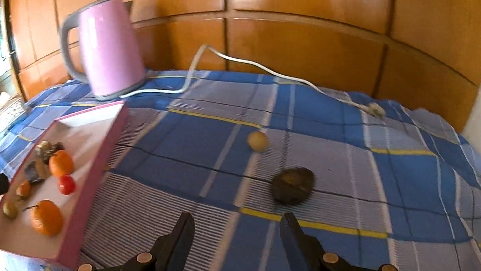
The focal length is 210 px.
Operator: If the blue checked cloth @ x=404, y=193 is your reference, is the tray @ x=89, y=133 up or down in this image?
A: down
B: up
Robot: B
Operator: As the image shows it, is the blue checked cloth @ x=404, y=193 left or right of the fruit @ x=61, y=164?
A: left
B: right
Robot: B
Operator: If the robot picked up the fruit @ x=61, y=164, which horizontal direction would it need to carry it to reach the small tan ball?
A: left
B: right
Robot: B
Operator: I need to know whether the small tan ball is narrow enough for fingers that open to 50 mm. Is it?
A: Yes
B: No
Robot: A
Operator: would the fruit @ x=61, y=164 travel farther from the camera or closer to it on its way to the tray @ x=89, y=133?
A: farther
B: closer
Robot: A
